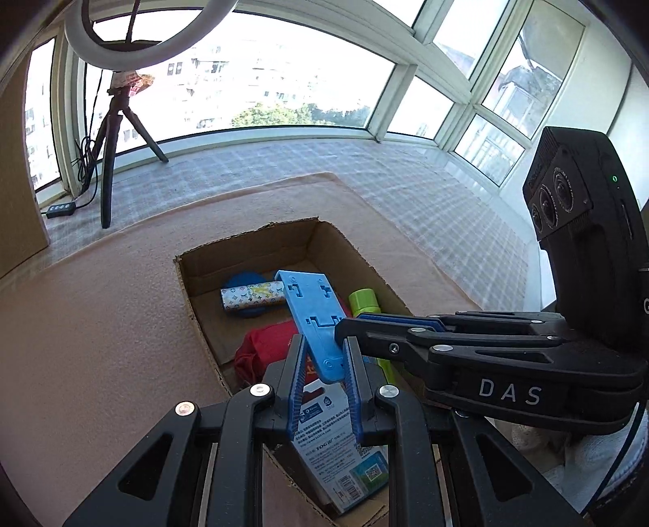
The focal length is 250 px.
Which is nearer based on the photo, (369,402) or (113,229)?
(369,402)

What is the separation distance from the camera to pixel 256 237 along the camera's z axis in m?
0.24

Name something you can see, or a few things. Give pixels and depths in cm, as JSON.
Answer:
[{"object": "printed card", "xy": [337, 442], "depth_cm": 15.3}]

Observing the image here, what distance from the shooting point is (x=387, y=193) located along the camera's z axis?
53.5cm

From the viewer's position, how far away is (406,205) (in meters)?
0.53

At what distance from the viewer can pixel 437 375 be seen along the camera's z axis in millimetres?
74

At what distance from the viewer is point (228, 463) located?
0.05 metres

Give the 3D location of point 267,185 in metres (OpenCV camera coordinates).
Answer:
(-0.102, -0.159, 0.406)

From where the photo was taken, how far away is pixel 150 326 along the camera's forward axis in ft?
0.66

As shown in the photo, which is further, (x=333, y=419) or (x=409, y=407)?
(x=333, y=419)

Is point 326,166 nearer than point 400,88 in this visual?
Yes

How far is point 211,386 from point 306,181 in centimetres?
38.6

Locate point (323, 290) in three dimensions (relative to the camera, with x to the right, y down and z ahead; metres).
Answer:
(-0.001, 0.009, 0.161)

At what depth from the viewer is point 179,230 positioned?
0.28m

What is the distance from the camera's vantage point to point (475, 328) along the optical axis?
0.11 metres

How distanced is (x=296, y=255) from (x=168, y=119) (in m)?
0.41

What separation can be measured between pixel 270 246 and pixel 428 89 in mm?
1102

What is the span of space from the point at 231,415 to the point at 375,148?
2.775 ft
